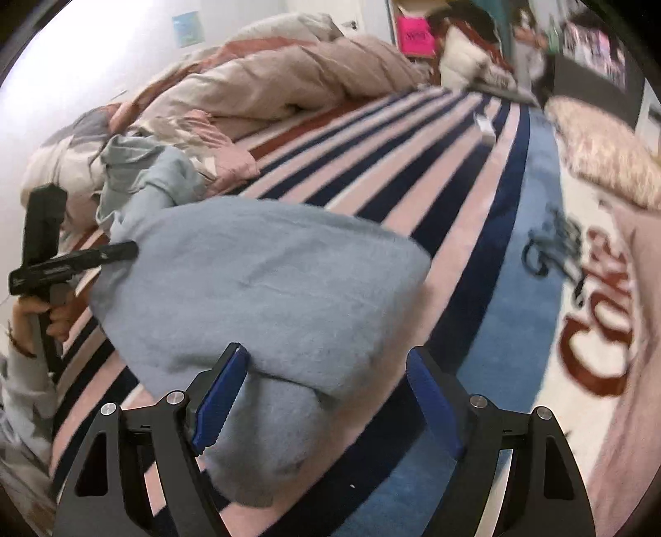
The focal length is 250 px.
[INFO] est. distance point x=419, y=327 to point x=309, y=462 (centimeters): 12.0
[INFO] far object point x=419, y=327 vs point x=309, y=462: point x=419, y=327
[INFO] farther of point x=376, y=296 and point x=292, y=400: point x=376, y=296
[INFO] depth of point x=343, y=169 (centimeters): 33.9
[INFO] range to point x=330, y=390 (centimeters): 11.7
